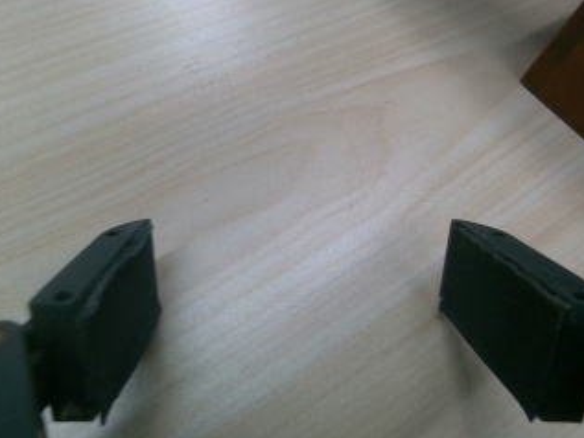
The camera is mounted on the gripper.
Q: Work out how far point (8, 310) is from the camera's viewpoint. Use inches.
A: About 4 in.
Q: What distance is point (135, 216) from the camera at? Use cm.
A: About 11 cm.
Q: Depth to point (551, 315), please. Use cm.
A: About 7 cm.
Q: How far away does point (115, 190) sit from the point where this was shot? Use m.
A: About 0.12 m.
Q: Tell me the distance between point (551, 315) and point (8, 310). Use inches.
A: About 5 in.
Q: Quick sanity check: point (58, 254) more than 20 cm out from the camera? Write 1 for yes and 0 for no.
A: 0
